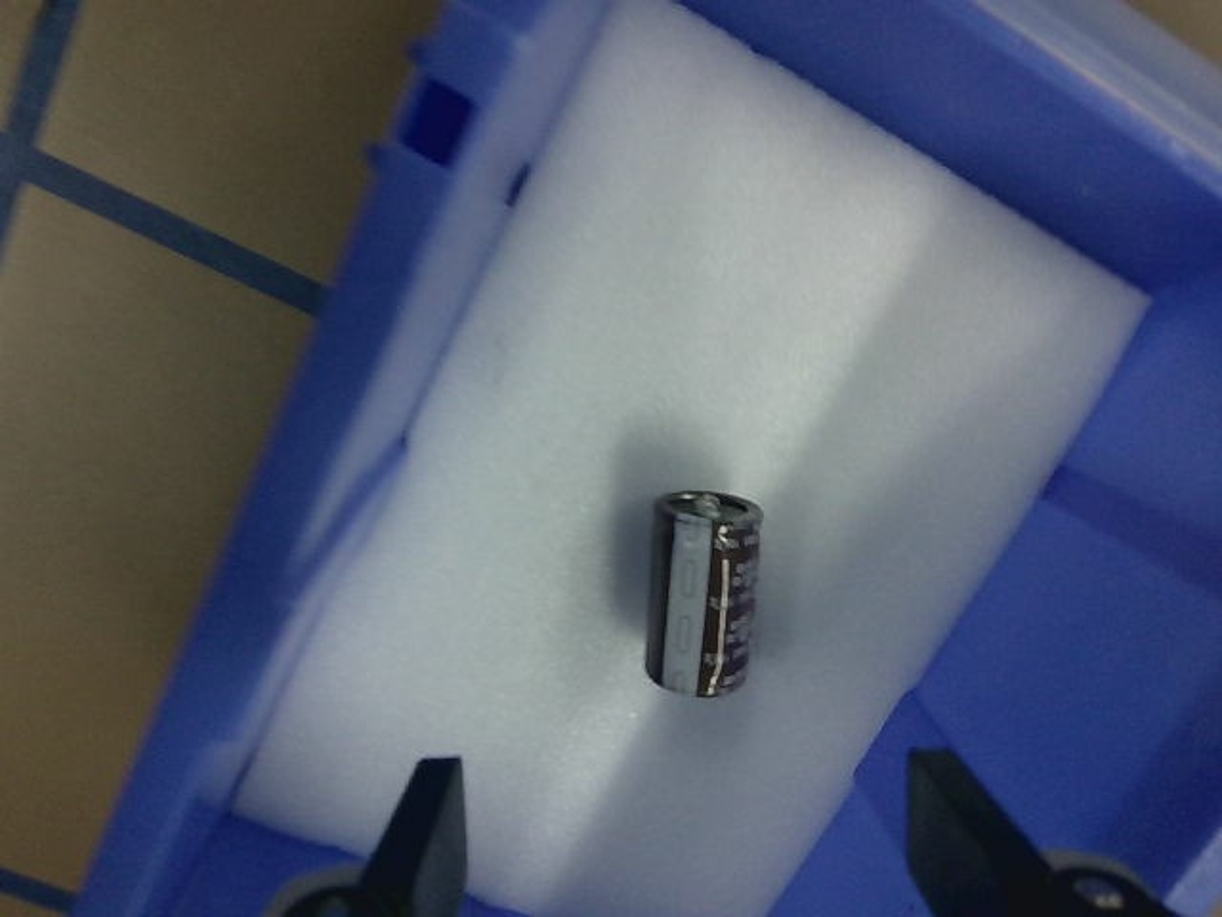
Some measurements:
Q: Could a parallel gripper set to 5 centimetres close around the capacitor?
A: yep
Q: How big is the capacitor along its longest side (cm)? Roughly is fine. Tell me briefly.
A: The overall length of the capacitor works out to 6 centimetres.
